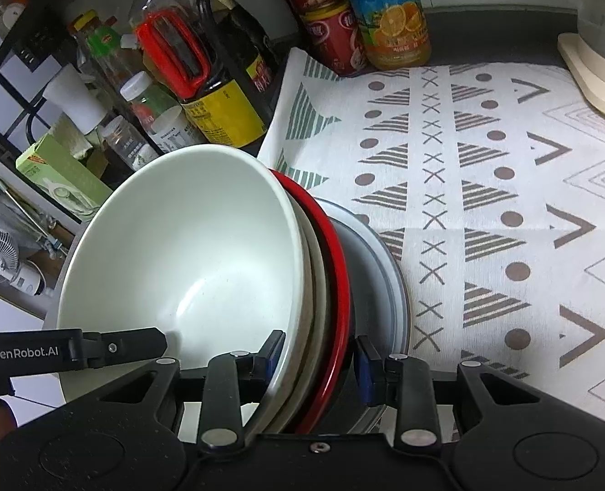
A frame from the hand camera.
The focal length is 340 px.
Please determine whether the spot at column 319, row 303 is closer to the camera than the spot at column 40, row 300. yes
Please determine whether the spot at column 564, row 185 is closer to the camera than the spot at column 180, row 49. yes
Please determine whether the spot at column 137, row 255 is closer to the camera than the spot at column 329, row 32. yes
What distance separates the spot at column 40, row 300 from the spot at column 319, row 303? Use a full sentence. The actual distance between the spot at column 40, row 300 and the spot at column 319, row 303 is close to 1.422 meters.
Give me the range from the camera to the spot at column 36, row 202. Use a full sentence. The estimated depth of the spot at column 36, row 202 from the camera is 1.052 meters.
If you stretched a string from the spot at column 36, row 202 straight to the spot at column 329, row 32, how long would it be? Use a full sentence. A string stretched from the spot at column 36, row 202 to the spot at column 329, row 32 would measure 1.313 meters.
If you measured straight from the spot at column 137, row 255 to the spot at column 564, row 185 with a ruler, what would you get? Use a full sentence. The real-world distance between the spot at column 137, row 255 and the spot at column 564, row 185 is approximately 0.313 meters.
